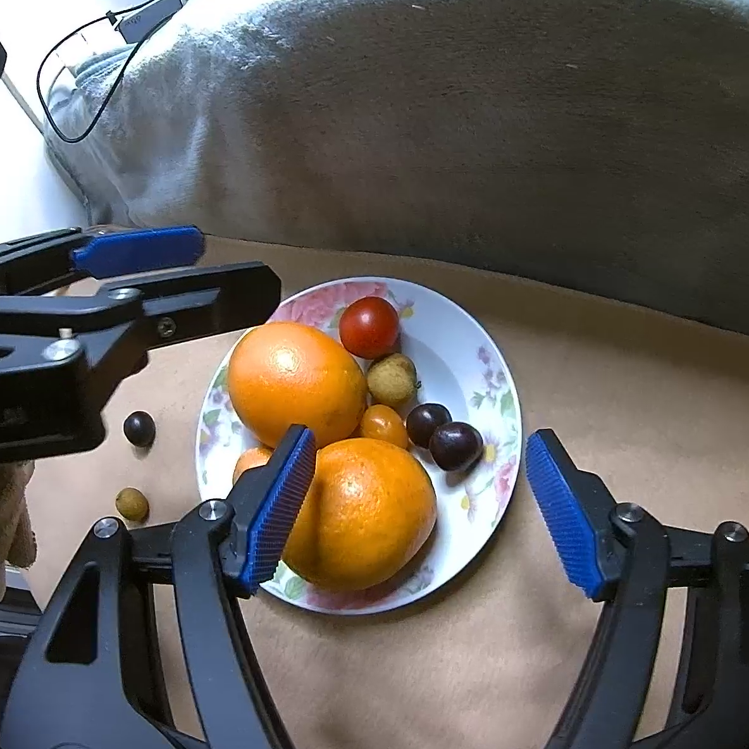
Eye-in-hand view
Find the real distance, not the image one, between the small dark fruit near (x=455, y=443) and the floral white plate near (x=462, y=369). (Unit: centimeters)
4.3
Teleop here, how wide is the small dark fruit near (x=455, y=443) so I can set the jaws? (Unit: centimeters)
2.4
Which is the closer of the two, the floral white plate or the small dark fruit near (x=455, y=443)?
small dark fruit
